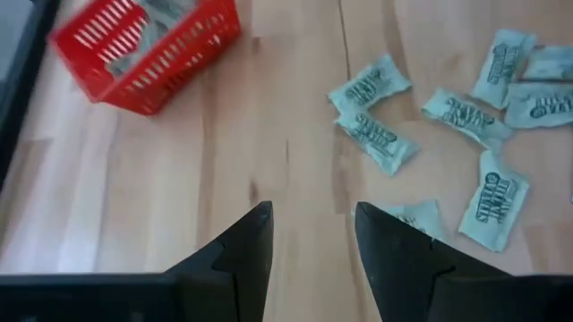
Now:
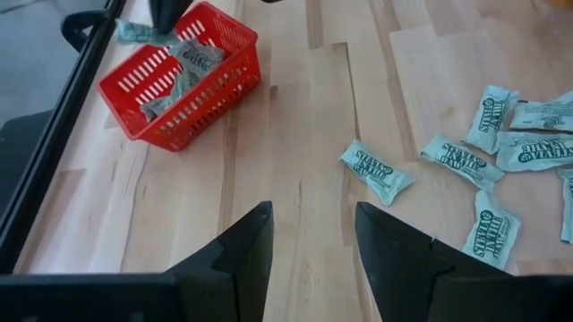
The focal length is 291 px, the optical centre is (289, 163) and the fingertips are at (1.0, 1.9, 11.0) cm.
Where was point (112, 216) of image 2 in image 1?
[84, 188]
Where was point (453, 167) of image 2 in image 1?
[457, 125]
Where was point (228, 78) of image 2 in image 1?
[203, 29]
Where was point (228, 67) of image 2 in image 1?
[202, 15]
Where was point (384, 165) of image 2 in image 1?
[387, 131]
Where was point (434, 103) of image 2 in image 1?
[438, 50]
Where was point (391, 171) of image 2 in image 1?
[395, 138]
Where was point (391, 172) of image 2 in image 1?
[395, 139]
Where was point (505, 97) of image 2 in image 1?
[519, 42]
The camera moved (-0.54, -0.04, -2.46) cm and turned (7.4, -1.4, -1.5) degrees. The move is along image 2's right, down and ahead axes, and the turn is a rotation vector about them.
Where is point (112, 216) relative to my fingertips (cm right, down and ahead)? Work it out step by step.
Same point in image 1: (84, 188)
Lens distortion: small
With the camera's turn undone = (84, 188) rotated by (-7.4, 1.4, 1.5) degrees = (90, 220)
Shift in x = 90 - 112 = -22 px
Pixels from centre = 90 - 289 = -199 px
Depth = (focal length * move right - pixels from centre * move ahead) / shift = (291 * (-0.54) - (-199) * (-2.46)) / (-22) = (-157.14 - 489.54) / (-22) = -646.68 / (-22) = 29.4 cm
Right of the camera ~ -18.1 cm
Down from the camera ~ 5.3 cm
From the fingertips = (right, down, depth) - fingertips = (-18.1, 5.3, 29.4) - (1.0, 1.9, 11.0) = (-19.1, 3.4, 18.4) cm
Would the fingertips close on that exact spot? no
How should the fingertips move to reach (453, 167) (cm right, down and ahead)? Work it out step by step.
Same point in image 1: (457, 125)
Lens distortion: small
With the camera's turn undone = (457, 125) rotated by (-7.4, 1.4, 1.5) degrees = (466, 167)
Shift in x = 466 - 453 = 13 px
Pixels from centre = 466 - 289 = 177 px
Depth = (focal length * move right - pixels from centre * move ahead) / shift = (291 * (-0.54) - 177 * (-2.46)) / 13 = (-157.14 - (-435.42)) / 13 = 278.28 / 13 = 21.4 cm
Right of the camera = (x - centre x) * depth / focal length = (453 - 289) * 21.4 / 291 = 12.1 cm
Down from the camera = (y - centre y) * depth / focal length = (167 - 163) * 21.4 / 291 = 0.3 cm
From the fingertips = (right, down, depth) - fingertips = (12.1, 0.3, 21.4) - (1.0, 1.9, 11.0) = (11.1, -1.6, 10.4) cm
Would the fingertips close on that exact spot? no
